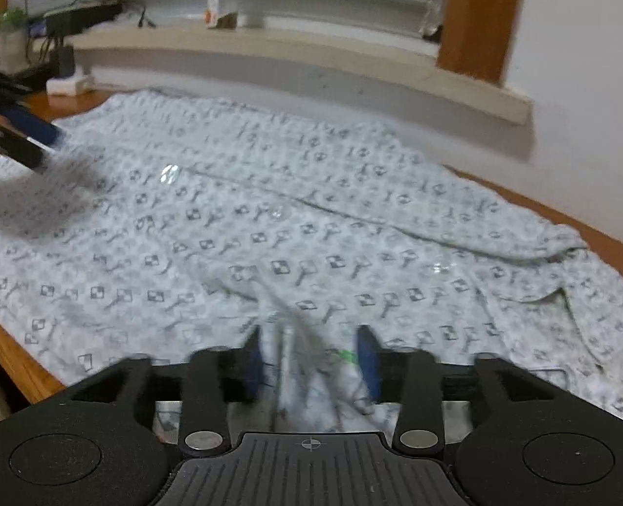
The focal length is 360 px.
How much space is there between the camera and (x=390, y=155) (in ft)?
1.196

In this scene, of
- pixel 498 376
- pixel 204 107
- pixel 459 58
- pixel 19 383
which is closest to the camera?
pixel 498 376

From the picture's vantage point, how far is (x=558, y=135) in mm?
319

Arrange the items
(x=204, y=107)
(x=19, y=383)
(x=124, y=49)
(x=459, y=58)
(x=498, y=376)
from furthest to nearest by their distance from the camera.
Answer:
(x=124, y=49) → (x=204, y=107) → (x=459, y=58) → (x=19, y=383) → (x=498, y=376)

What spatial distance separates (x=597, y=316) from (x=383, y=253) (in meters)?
0.188

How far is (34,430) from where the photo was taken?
4.7 cm

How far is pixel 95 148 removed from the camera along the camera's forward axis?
34.7cm

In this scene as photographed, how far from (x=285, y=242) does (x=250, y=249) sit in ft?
0.083

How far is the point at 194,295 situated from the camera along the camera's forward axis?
0.685 feet

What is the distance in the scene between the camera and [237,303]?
0.209m

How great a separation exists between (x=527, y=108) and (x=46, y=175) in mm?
494

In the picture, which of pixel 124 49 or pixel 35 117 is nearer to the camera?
pixel 35 117

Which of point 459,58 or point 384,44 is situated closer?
point 459,58

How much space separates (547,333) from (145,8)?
0.790 meters

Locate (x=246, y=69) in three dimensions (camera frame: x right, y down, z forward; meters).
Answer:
(-0.091, -0.255, 0.460)

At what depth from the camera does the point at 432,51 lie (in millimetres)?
418

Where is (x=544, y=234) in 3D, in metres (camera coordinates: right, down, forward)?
(0.212, -0.016, 0.285)

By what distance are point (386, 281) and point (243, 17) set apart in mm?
498

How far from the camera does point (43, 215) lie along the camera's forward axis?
25.1 centimetres

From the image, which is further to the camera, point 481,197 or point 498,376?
point 481,197

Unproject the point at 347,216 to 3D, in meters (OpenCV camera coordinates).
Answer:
(0.029, -0.028, 0.287)

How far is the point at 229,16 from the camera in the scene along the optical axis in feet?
1.505

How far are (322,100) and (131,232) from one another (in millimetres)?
299
